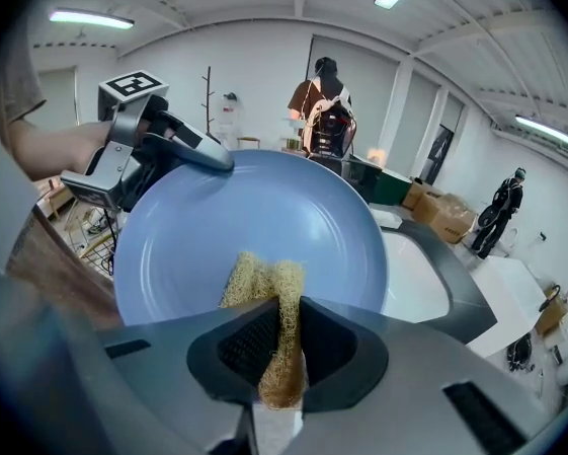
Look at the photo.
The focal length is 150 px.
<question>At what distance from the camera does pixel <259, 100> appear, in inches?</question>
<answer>80.1</answer>
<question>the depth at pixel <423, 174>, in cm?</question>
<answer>253.1</answer>
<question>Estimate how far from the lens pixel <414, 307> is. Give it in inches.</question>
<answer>9.7</answer>
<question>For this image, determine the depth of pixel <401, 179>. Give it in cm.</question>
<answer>201.0</answer>
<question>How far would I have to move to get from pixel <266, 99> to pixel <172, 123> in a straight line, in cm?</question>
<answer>271.7</answer>
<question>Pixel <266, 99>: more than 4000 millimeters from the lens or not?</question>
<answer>No.</answer>
